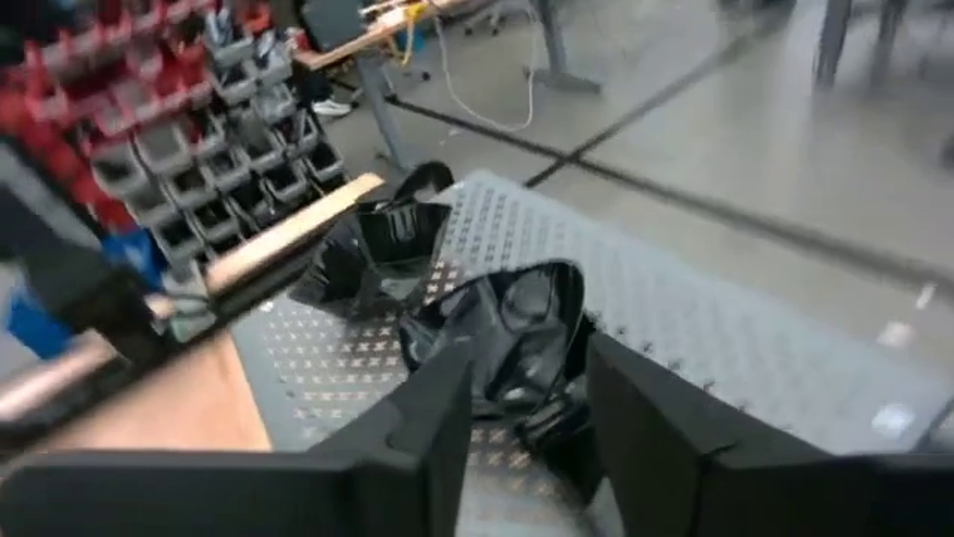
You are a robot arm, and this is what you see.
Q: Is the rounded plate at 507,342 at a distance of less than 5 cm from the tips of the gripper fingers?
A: nope
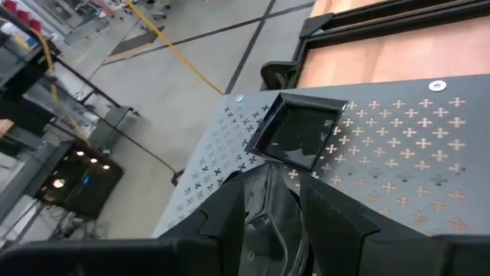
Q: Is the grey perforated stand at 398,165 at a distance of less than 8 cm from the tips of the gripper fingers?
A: nope
